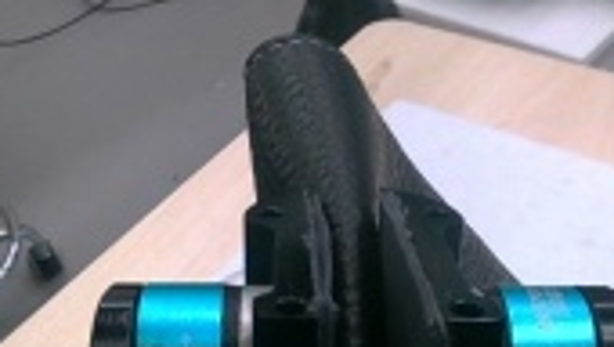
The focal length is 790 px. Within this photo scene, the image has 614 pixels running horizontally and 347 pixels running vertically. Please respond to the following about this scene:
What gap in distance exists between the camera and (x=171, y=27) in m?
1.916

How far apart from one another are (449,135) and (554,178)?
0.216ft

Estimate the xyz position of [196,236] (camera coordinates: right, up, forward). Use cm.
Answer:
(-6.1, -3.6, 43.3)

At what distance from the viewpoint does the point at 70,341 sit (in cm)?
36.7

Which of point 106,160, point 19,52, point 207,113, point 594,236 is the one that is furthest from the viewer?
point 19,52

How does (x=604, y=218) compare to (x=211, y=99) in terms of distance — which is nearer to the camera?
(x=604, y=218)

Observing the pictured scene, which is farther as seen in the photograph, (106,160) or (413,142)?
(106,160)

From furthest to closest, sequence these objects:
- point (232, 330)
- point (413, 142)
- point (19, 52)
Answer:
point (19, 52)
point (413, 142)
point (232, 330)

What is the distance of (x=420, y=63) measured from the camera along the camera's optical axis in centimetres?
54.1

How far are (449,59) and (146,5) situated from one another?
1.594m

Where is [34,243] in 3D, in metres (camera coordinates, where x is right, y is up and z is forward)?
(-0.448, -0.116, 1.265)

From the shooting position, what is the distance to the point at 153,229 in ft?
1.448

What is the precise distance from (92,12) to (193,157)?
0.695 metres

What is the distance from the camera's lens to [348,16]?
1.207 m

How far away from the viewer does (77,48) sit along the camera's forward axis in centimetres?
186.7

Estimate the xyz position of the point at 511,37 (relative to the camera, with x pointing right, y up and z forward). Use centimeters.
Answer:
(42.2, 27.7, 168.2)

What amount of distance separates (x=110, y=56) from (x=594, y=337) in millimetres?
1832

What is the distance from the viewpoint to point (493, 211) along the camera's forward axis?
406 mm

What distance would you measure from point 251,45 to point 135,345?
5.786 feet

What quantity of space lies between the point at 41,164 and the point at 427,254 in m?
1.527

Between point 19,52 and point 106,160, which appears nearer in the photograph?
point 106,160

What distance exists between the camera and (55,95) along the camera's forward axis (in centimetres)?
171.6

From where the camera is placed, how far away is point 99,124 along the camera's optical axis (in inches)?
63.61
